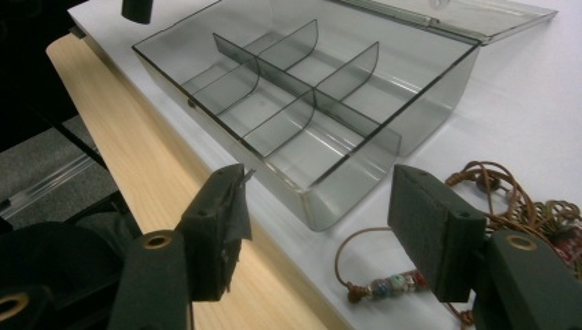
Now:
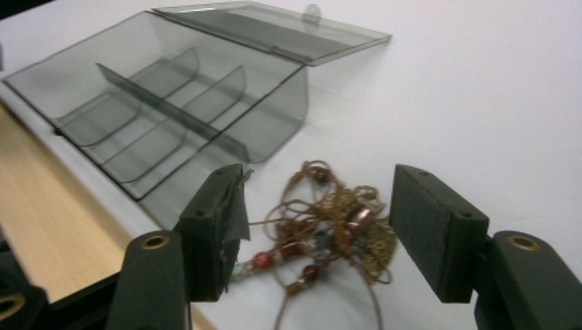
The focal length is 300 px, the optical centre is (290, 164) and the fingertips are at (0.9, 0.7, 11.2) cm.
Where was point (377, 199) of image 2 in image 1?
[579, 219]
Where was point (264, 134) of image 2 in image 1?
[412, 123]
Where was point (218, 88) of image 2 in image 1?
[348, 67]
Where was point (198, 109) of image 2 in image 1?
[327, 88]
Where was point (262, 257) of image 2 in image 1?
[419, 273]
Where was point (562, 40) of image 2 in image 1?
out of view
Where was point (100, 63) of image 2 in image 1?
[216, 33]
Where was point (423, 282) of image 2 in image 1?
out of view
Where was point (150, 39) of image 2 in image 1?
[263, 9]
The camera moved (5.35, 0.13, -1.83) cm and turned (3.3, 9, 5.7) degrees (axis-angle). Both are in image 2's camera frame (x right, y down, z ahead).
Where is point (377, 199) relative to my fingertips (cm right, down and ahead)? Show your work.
Same point in image 1: (579, 219)
Lens distortion: small
Without the rotation = (579, 219) rotated by (-3.3, -9, -5.7) degrees = (506, 205)
Shift in x = 506 - 377 = 129 px
Pixels from centre = 506 - 290 = 216 px
Depth = (focal length * move right - pixels from centre * move ahead) / shift = (300 * 5.35 - 216 * (-1.83)) / 129 = (1605 - (-395.28)) / 129 = 2000.28 / 129 = 15.5 cm
Right of the camera = (x - centre x) * depth / focal length = (377 - 290) * 15.5 / 300 = 4.5 cm
Down from the camera = (y - centre y) * depth / focal length = (199 - 164) * 15.5 / 300 = 1.8 cm
From the fingertips = (right, down, depth) - fingertips = (4.5, 1.8, 15.5) - (0.9, 0.7, 11.2) = (3.6, 1.1, 4.3) cm
If I closed now, would that point be between the fingertips? no
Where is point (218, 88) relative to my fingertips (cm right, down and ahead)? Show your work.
Same point in image 1: (348, 67)
Lens distortion: small
Without the rotation = (348, 67) rotated by (-3.3, -9, -5.7) degrees = (291, 84)
Shift in x = 291 - 218 = 73 px
Pixels from centre = 291 - 290 = 1 px
Depth = (focal length * move right - pixels from centre * move ahead) / shift = (300 * 5.35 - 1 * (-1.83)) / 73 = (1605 - (-1.83)) / 73 = 1606.83 / 73 = 22.0 cm
Right of the camera = (x - centre x) * depth / focal length = (218 - 290) * 22.0 / 300 = -5.3 cm
Down from the camera = (y - centre y) * depth / focal length = (88 - 164) * 22.0 / 300 = -5.6 cm
From the fingertips = (right, down, depth) - fingertips = (-5.3, -5.6, 22.0) - (0.9, 0.7, 11.2) = (-6.2, -6.3, 10.8) cm
If I closed now, would that point be between the fingertips? no
